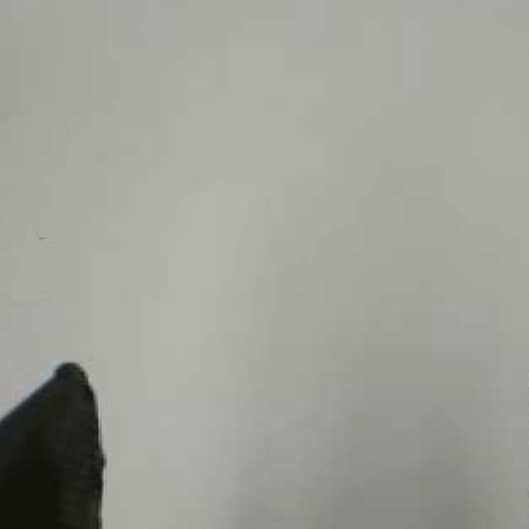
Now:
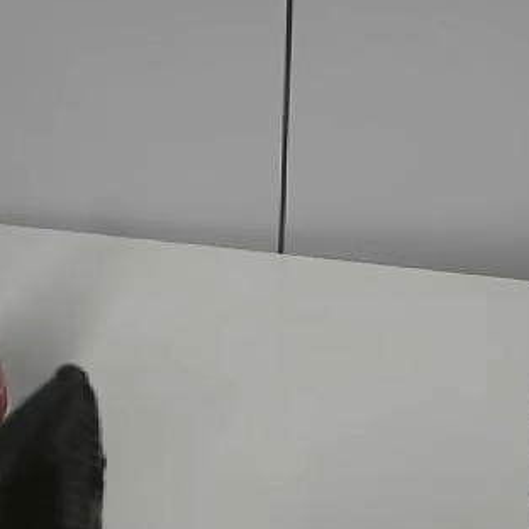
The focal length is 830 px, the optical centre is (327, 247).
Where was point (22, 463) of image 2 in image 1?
on the gripper
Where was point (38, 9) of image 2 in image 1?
out of view
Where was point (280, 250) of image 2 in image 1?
out of view
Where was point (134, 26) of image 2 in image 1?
out of view
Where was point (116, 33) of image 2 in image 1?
out of view
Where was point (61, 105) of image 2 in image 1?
out of view
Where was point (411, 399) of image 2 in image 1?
out of view
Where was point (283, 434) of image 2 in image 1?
out of view
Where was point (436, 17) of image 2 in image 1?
out of view
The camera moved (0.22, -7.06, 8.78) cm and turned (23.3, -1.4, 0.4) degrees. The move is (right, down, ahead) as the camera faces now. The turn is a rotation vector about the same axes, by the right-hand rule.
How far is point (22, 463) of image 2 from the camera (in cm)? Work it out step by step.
Same point in image 1: it moves with the camera, so can't triangulate
Estimated depth ~ 9.2 cm
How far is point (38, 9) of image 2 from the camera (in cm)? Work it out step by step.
Same point in image 1: out of view, so can't triangulate
Estimated depth ~ 56.7 cm
